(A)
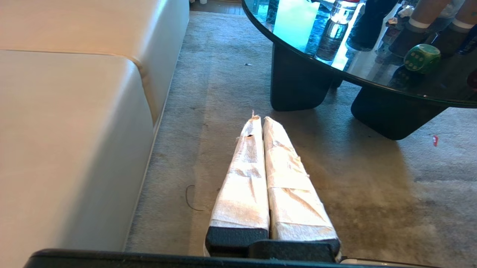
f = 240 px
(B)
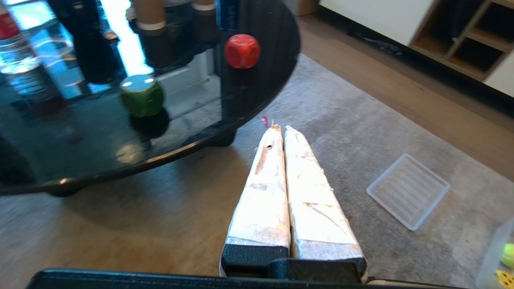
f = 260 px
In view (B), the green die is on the left.
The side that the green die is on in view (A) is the right.
